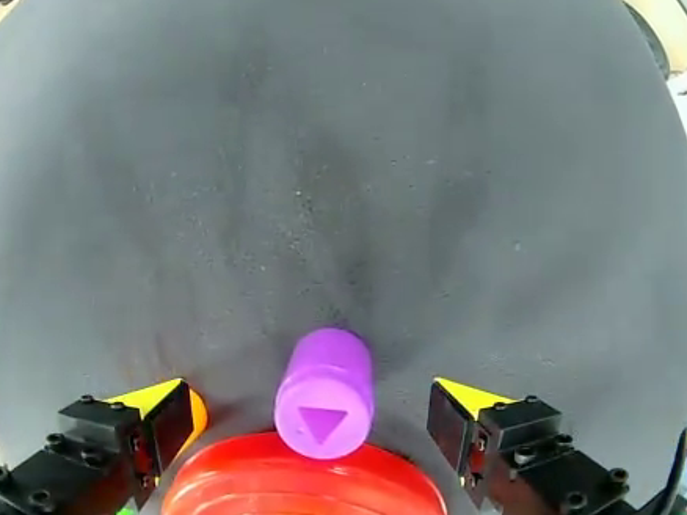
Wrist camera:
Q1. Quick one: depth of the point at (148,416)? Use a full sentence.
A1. The camera is separated from the point at (148,416) by 6.8 centimetres.

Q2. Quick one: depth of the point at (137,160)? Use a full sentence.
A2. The camera is separated from the point at (137,160) by 14.3 centimetres.

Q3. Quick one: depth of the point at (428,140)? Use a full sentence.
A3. The camera is separated from the point at (428,140) by 13.8 centimetres.

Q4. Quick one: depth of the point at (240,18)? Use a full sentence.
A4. The camera is separated from the point at (240,18) by 14.1 centimetres.

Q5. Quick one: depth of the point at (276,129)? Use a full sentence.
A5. The camera is separated from the point at (276,129) by 14.1 centimetres.

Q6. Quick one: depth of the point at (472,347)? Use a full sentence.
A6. The camera is separated from the point at (472,347) by 13.8 centimetres.

